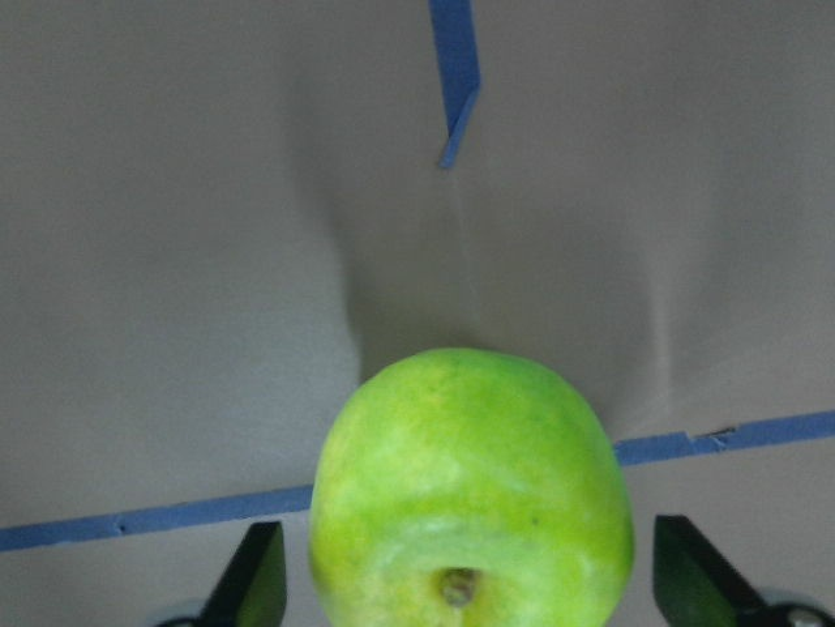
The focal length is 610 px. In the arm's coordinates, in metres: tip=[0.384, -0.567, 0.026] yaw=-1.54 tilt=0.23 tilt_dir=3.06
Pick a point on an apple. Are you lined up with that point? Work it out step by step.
Apple: pixel (471, 503)
Spot straight below the gripper: (464, 532)
Offset right in the picture ≈ 0.000 m
Offset up in the picture ≈ 0.032 m
Picture right, in the arm's axes = (cos(yaw), sin(yaw)) = (cos(-1.54), sin(-1.54)) = (0.031, -1.000)
Picture up, in the arm's axes = (-sin(yaw), cos(yaw)) = (1.000, 0.031)
Move = offset right * picture right + offset up * picture up = 0.000 * (0.031, -1.000) + 0.032 * (1.000, 0.031) = (0.032, 0.001) m
Goal = tip + move = (0.384, -0.567) + (0.032, 0.001) = (0.416, -0.566) m
Length of the move = sqrt(0.032^2 + 0.001^2) = 0.032 m
Lined up (within 0.02 m)? 0.032 >= 0.02, so no
